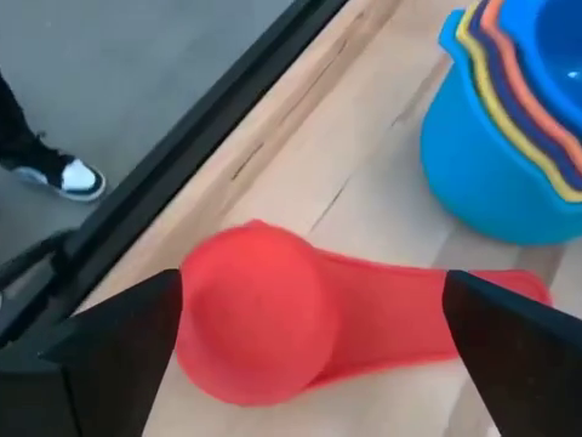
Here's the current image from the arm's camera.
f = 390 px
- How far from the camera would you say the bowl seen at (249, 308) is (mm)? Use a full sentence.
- The depth of the bowl seen at (249, 308) is 106 mm.
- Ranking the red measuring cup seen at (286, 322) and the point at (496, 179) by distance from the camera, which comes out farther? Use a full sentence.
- Between the red measuring cup seen at (286, 322) and the point at (496, 179), the one lying at greater depth is the point at (496, 179).
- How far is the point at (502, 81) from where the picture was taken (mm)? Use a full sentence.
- In this image, the depth of the point at (502, 81) is roughly 117 mm.
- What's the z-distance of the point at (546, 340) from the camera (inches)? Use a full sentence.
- The point at (546, 340) appears at a camera distance of 2.8 in.
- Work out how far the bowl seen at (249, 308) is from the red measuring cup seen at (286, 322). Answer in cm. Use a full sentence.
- As the crow flies, the bowl seen at (249, 308) to the red measuring cup seen at (286, 322) is 1.1 cm.
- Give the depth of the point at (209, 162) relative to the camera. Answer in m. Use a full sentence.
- In this image, the depth of the point at (209, 162) is roughly 0.160 m.
